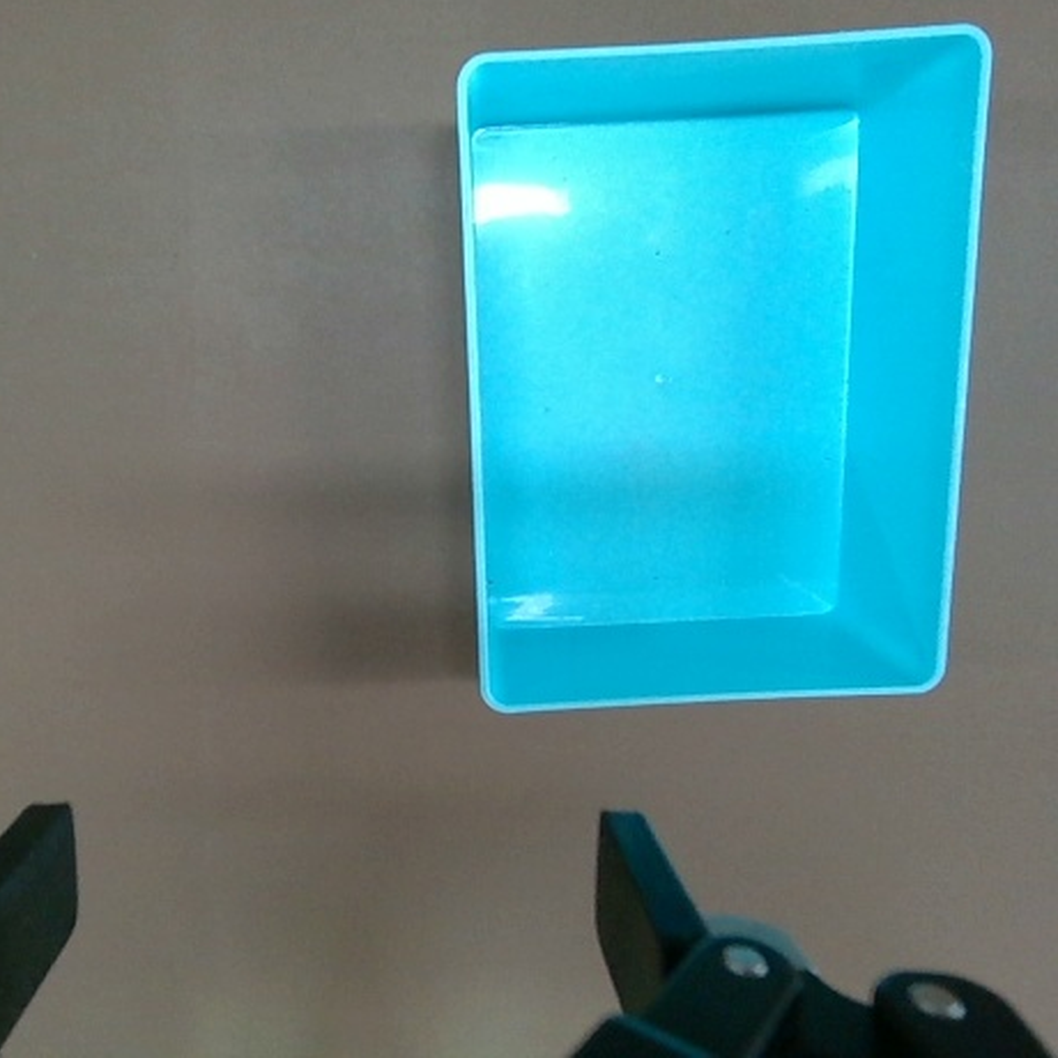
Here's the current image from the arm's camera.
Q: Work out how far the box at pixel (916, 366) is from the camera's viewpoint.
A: 45.8 centimetres
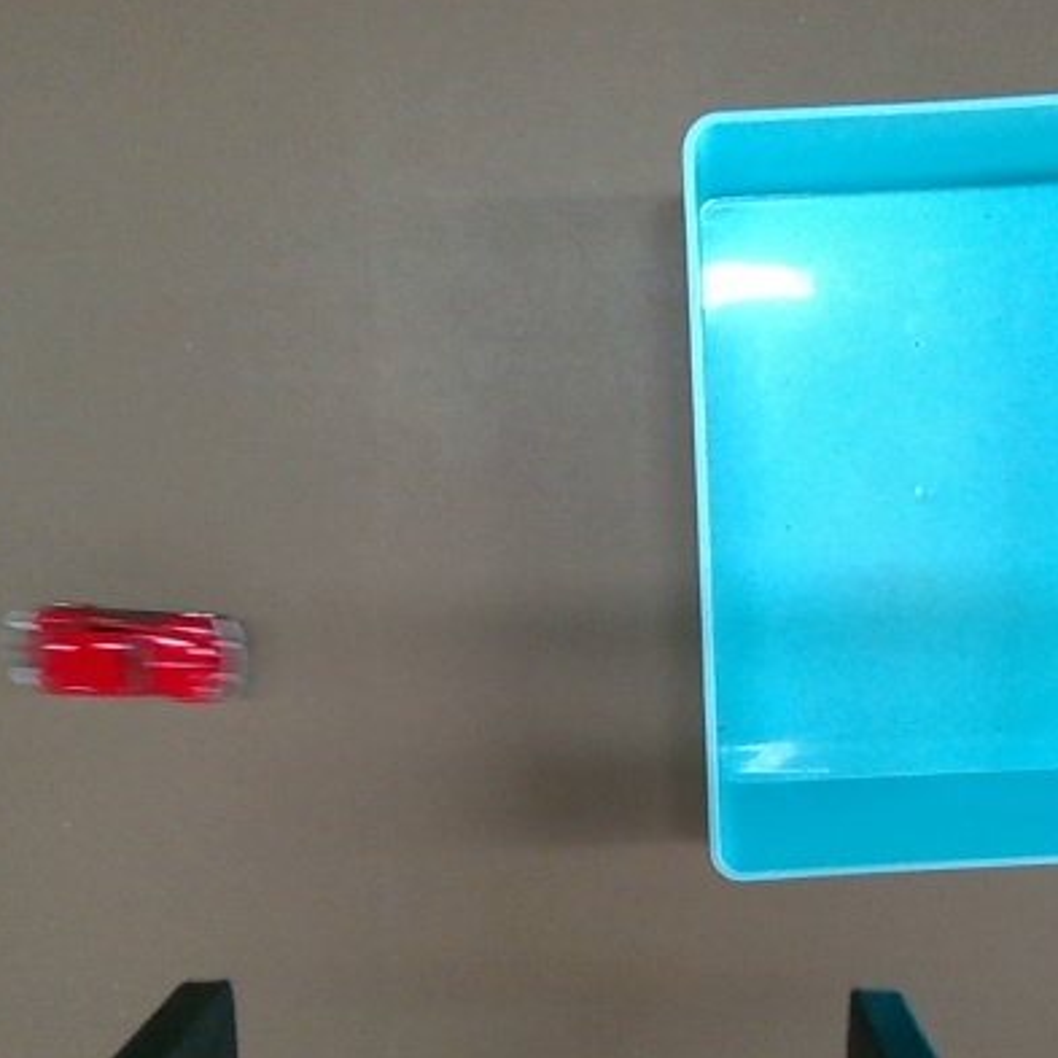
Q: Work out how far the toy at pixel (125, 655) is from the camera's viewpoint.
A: 52.9 centimetres
